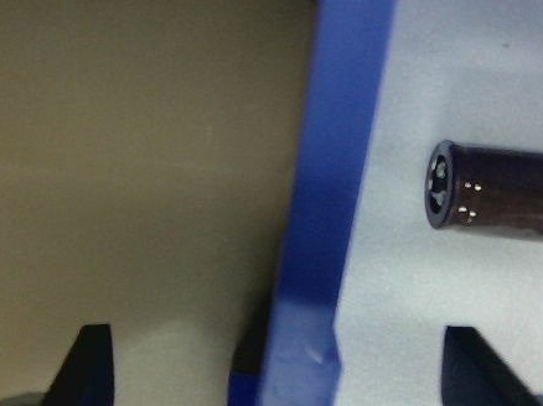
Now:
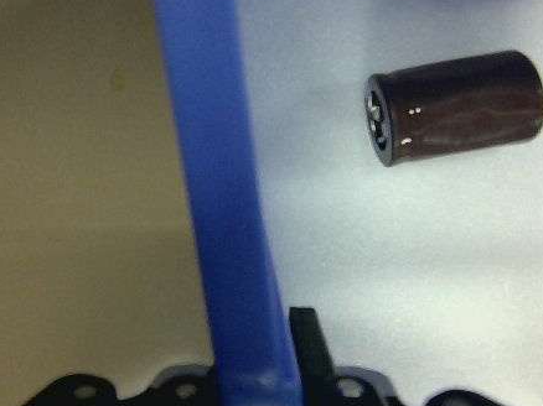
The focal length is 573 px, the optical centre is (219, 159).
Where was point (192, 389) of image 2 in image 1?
on the gripper
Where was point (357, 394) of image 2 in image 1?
on the gripper
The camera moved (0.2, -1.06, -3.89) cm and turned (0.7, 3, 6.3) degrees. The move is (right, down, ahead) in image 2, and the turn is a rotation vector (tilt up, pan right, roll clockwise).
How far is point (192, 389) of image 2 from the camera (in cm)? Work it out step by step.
Match in image 1: it moves with the camera, so can't triangulate
Estimated depth ≈ 11.4 cm
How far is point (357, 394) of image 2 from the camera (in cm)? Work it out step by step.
Match in image 1: it moves with the camera, so can't triangulate
Estimated depth ≈ 10.9 cm
